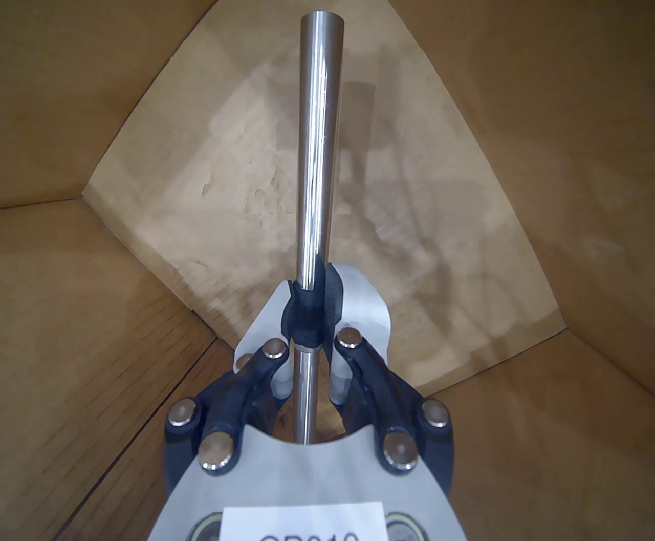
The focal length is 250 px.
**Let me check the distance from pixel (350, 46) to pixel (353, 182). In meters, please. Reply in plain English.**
The vector from pixel (350, 46) to pixel (353, 182) has a length of 0.071 m.

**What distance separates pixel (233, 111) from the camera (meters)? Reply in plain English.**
Looking through the camera, pixel (233, 111) is about 0.144 m away.

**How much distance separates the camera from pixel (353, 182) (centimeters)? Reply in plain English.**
From the viewpoint of this photo, pixel (353, 182) is 14.9 cm away.

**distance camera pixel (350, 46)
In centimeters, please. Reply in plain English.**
The camera sees pixel (350, 46) at a depth of 12.5 cm.

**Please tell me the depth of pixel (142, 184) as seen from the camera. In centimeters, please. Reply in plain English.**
From the viewpoint of this photo, pixel (142, 184) is 16.4 cm away.

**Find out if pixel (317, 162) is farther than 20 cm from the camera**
No

